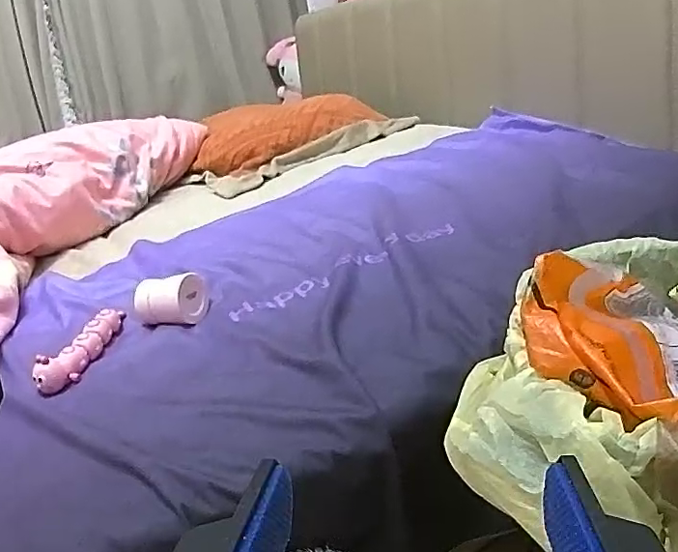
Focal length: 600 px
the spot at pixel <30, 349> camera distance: 25 in
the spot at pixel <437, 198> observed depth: 30 in
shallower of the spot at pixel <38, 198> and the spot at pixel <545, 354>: the spot at pixel <545, 354>
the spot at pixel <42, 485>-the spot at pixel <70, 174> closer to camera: the spot at pixel <42, 485>
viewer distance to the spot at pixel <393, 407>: 16 in
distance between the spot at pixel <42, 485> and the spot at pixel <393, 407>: 11 in
